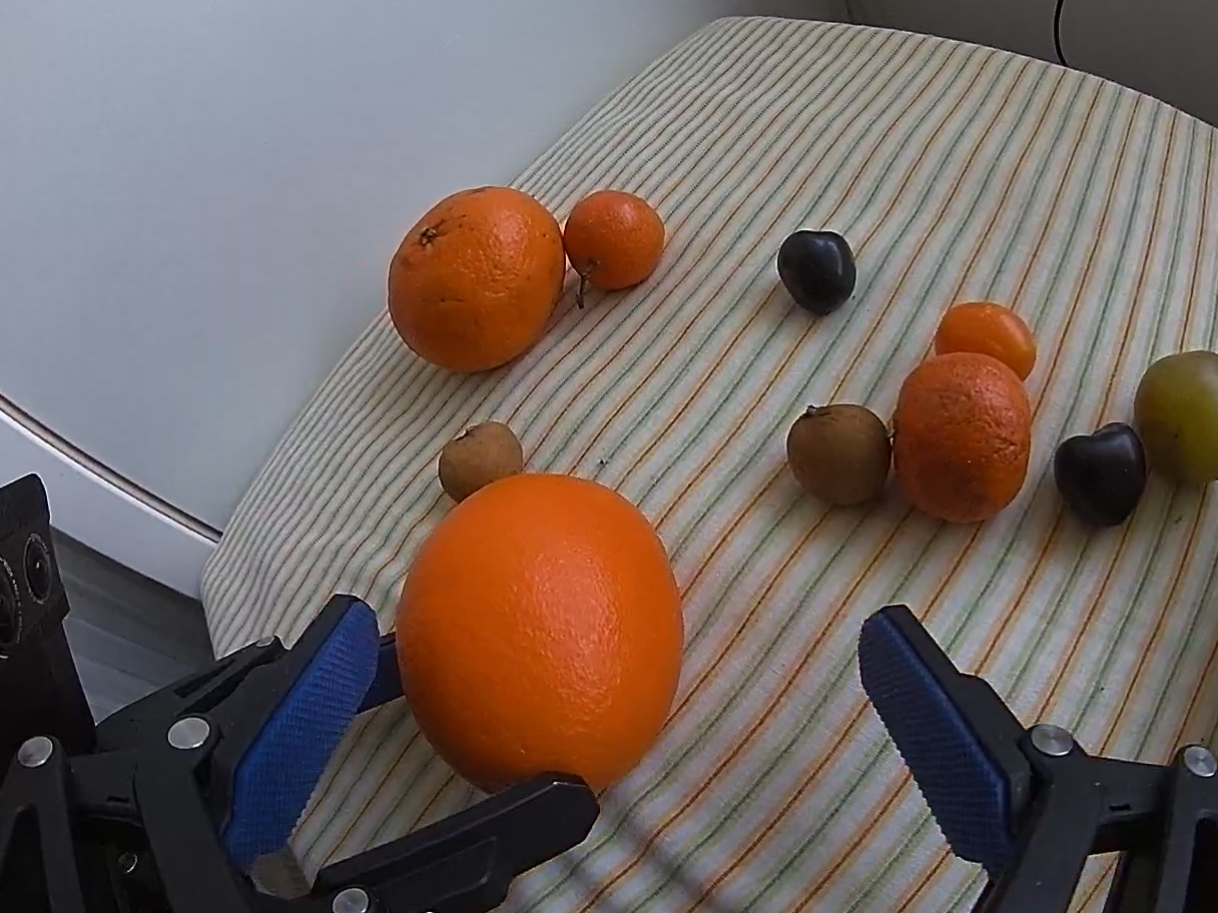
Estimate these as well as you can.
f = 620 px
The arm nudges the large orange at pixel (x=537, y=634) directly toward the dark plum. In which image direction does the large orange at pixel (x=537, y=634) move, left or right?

right

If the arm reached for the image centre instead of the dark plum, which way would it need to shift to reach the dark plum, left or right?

right

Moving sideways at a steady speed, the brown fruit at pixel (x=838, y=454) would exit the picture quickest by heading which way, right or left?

right

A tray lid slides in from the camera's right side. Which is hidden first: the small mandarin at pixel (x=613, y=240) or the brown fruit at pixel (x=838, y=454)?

the brown fruit

